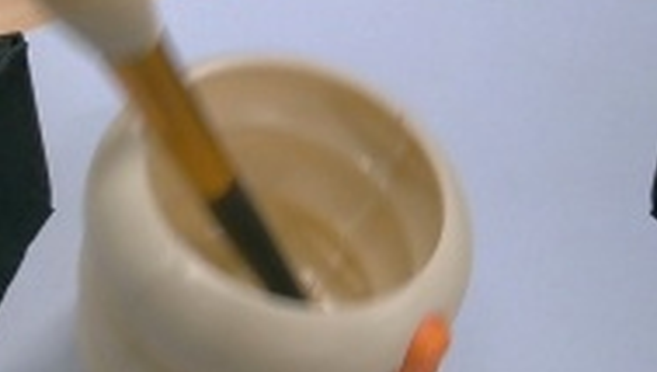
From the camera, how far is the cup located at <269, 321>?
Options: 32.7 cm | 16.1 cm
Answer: 16.1 cm
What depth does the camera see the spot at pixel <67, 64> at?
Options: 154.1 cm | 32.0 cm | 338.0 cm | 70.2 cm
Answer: 32.0 cm
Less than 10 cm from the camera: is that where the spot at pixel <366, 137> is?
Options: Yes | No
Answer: No
